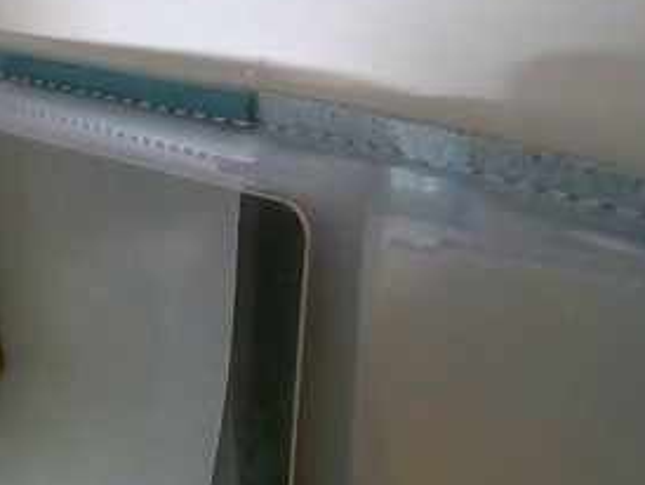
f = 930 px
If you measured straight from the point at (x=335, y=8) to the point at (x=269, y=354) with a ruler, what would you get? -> roughly 0.04m
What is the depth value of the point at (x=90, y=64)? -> Depth: 0.11m.
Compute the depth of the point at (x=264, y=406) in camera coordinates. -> The depth is 0.10m.
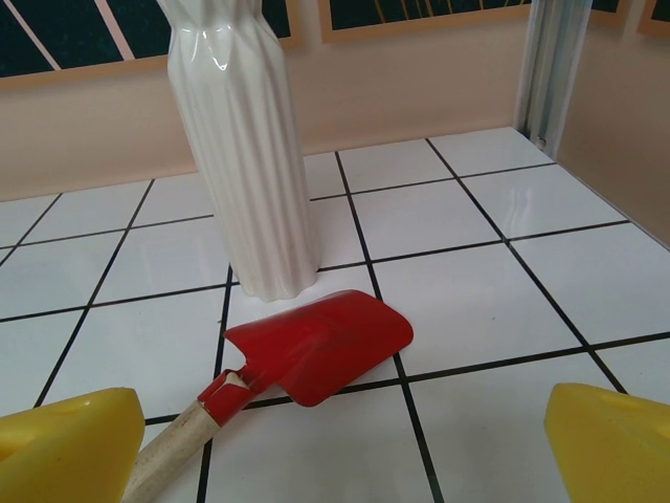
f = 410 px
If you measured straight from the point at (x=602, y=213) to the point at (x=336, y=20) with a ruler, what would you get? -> roughly 0.30m
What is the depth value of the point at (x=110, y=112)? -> Depth: 0.44m.
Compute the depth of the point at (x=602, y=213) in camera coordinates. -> The depth is 0.31m.
